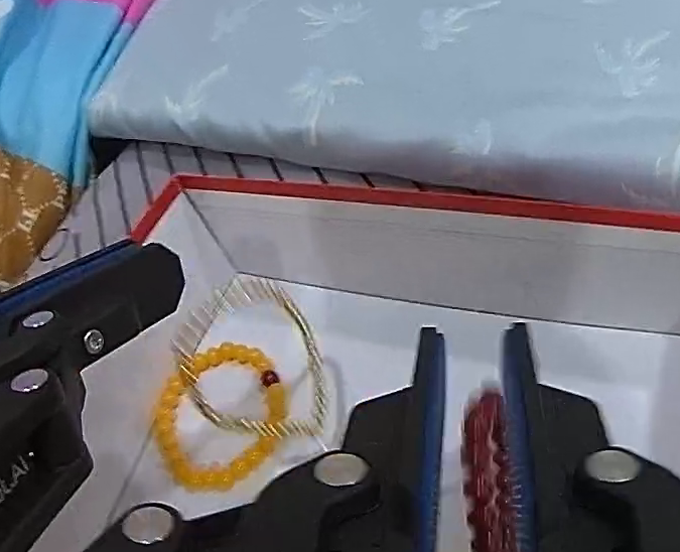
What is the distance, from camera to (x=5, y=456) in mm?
79

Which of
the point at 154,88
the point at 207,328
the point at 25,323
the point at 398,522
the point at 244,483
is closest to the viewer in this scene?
the point at 398,522

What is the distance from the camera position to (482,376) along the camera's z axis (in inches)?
8.92

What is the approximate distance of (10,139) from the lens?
1.323 ft

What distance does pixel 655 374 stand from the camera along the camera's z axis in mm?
201

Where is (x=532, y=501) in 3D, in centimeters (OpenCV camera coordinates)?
(2.2, 2.8, 7.1)

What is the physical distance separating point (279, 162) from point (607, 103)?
0.570ft

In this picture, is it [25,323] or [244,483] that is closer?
[25,323]

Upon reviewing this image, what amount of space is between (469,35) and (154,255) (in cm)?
22.1

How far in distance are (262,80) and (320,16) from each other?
6.3cm

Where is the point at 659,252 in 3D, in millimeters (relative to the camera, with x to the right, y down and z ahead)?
(98, -6, 176)

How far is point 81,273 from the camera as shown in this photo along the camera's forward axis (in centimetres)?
14.1

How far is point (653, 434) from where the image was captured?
0.189 meters

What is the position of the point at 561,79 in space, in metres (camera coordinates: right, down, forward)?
(0.100, -0.089, 0.262)

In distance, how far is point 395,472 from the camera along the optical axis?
0.080m

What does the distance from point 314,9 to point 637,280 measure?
27.1cm

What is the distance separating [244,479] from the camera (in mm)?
232

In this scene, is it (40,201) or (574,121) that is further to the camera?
(40,201)

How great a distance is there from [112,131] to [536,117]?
10.91 inches

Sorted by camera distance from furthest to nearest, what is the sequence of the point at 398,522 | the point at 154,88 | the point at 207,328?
the point at 154,88
the point at 207,328
the point at 398,522

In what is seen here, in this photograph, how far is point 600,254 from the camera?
0.615 ft

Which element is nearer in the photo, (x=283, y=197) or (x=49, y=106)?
(x=283, y=197)

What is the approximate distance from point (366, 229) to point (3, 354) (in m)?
0.148
